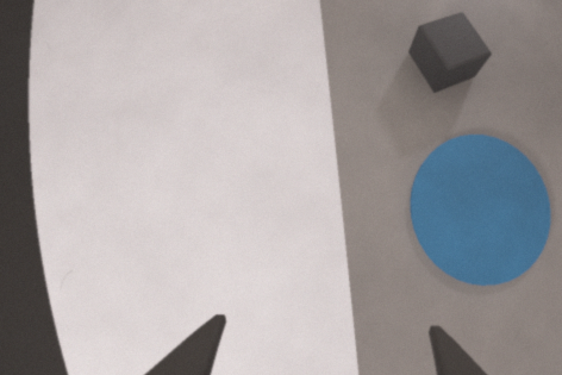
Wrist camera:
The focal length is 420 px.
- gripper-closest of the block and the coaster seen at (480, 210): The coaster
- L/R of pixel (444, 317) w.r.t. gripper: Right
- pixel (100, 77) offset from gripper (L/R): Left: 16.8 cm
